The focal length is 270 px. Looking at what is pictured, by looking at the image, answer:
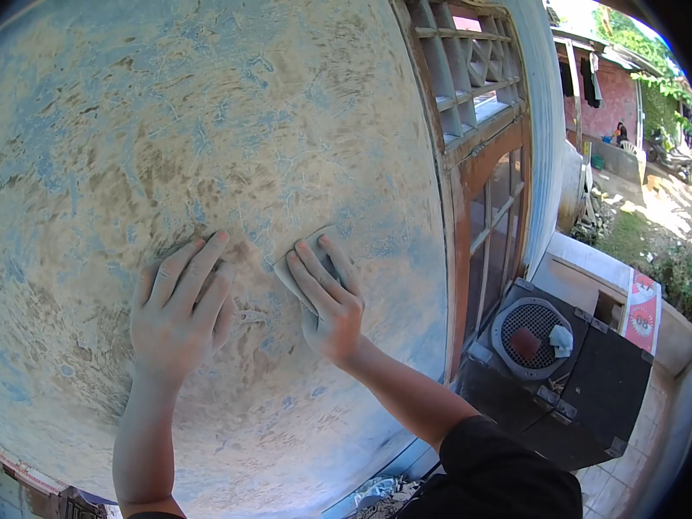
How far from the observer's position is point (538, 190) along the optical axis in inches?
38.31

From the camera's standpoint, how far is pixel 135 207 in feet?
0.578

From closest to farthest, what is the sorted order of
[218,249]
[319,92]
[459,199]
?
[218,249]
[319,92]
[459,199]

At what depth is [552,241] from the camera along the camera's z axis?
1.674m

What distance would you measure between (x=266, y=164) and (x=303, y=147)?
0.147 feet

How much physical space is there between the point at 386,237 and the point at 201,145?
0.281 m

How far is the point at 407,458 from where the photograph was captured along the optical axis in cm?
111.1

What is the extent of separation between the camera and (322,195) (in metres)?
0.296

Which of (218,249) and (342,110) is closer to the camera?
(218,249)

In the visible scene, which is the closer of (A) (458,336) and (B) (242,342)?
(B) (242,342)

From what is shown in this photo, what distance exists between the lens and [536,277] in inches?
64.61

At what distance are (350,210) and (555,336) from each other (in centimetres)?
89.8

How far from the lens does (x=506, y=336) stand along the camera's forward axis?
816mm

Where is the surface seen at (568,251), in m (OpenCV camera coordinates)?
(1.777, -0.084, 1.553)

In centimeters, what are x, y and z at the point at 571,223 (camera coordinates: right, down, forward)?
(293.6, -48.3, 248.6)

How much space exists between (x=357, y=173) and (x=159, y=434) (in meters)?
0.388

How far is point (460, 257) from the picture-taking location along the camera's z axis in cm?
59.2

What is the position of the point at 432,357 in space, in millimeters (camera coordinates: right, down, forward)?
(261, 287, 724)

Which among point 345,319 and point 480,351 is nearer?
point 345,319

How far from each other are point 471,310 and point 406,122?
2.533 feet

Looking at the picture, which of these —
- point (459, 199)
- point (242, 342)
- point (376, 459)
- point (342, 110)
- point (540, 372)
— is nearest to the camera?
point (342, 110)

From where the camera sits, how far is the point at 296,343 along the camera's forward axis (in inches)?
14.12

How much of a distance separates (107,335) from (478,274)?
2.965ft
